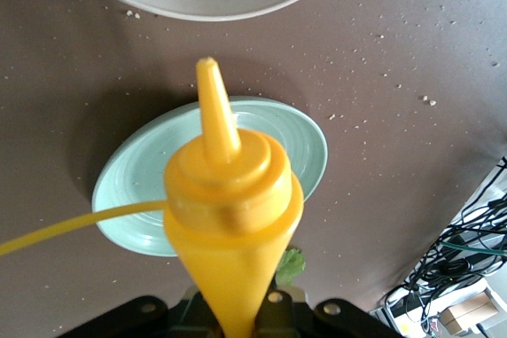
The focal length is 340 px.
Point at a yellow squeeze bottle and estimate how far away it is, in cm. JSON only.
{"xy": [232, 214], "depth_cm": 8.7}
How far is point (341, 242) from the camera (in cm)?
56.0
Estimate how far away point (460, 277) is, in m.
0.950
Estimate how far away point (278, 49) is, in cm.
24.4
